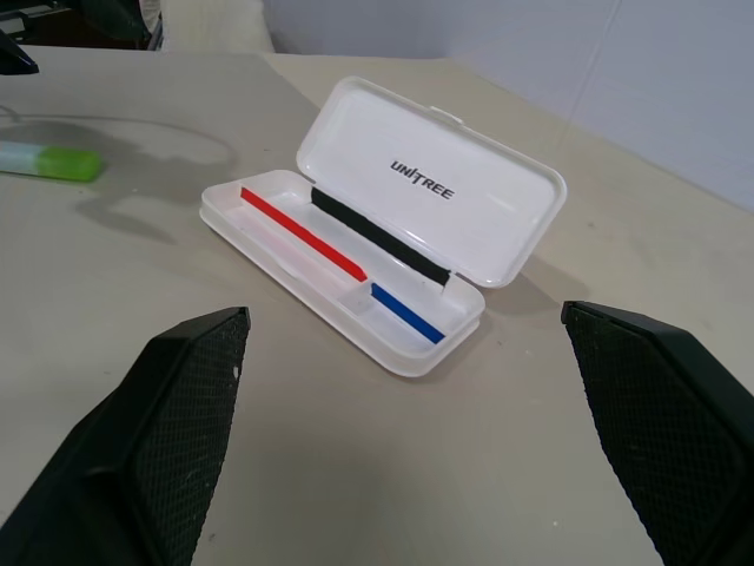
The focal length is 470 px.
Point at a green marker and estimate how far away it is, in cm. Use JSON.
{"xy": [64, 164], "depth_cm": 33.9}
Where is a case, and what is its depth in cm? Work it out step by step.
Location: (449, 197)
Endpoints: (306, 303), (451, 116)
Size in the image = sqrt((451 - 306)^2 + (303 - 116)^2) = 237 px
Actual size ≈ 16.2 cm
Distance = focal length * actual size / size in the image = 470 * 16.2 / 237 = 32.1 cm
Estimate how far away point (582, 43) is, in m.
0.661
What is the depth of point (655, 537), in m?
0.070
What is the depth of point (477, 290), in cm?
30.5
